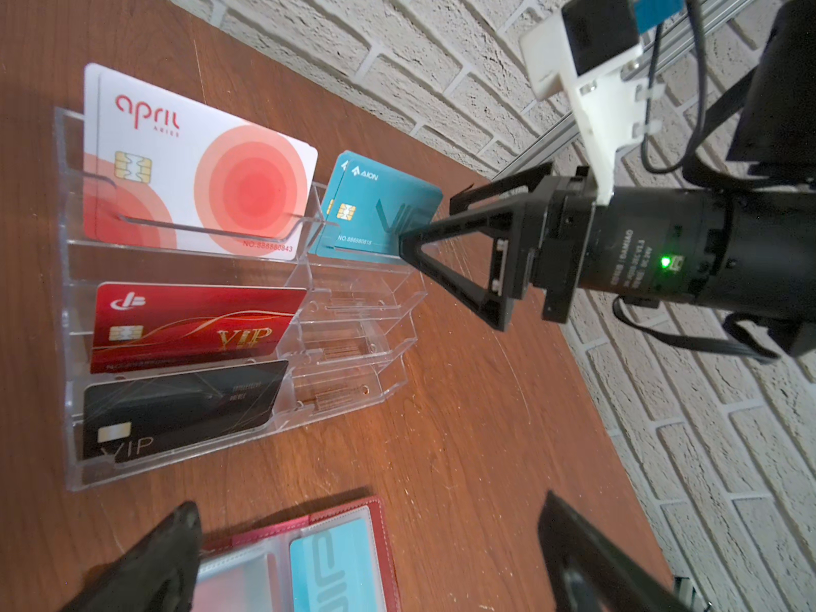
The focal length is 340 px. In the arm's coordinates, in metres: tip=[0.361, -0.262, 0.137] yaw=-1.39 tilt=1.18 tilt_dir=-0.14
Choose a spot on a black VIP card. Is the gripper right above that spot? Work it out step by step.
Black VIP card: at (144, 417)
Spot straight below the gripper: (228, 543)
Gap right in the picture: about -0.054 m
Gap up in the picture: about 0.040 m
Picture right, in the arm's axes = (cos(yaw), sin(yaw)) = (cos(-1.39), sin(-1.39)) = (0.180, -0.984)
Picture up, in the arm's axes = (-sin(yaw), cos(yaw)) = (0.984, 0.180)
Move = gap right * picture right + gap up * picture up = -0.054 * (0.180, -0.984) + 0.040 * (0.984, 0.180) = (0.030, 0.060) m
New position = tip + move = (0.361, -0.262) + (0.030, 0.060) = (0.391, -0.202) m
Length of the move = sqrt(0.030^2 + 0.060^2) = 0.067 m
Lined up (within 0.02 m)? 0.067 >= 0.02, so no
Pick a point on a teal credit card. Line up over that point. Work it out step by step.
Teal credit card: at (379, 202)
Spot straight below the gripper: (228, 543)
Gap right in the picture: about 0.021 m
Gap up in the picture: about 0.159 m
Picture right, in the arm's axes = (cos(yaw), sin(yaw)) = (cos(-1.39), sin(-1.39)) = (0.180, -0.984)
Picture up, in the arm's axes = (-sin(yaw), cos(yaw)) = (0.984, 0.180)
Move = gap right * picture right + gap up * picture up = 0.021 * (0.180, -0.984) + 0.159 * (0.984, 0.180) = (0.160, 0.008) m
New position = tip + move = (0.361, -0.262) + (0.160, 0.008) = (0.521, -0.254) m
Length of the move = sqrt(0.160^2 + 0.008^2) = 0.160 m
Lined up to begin with (within 0.02 m)? 0.160 >= 0.02, so no
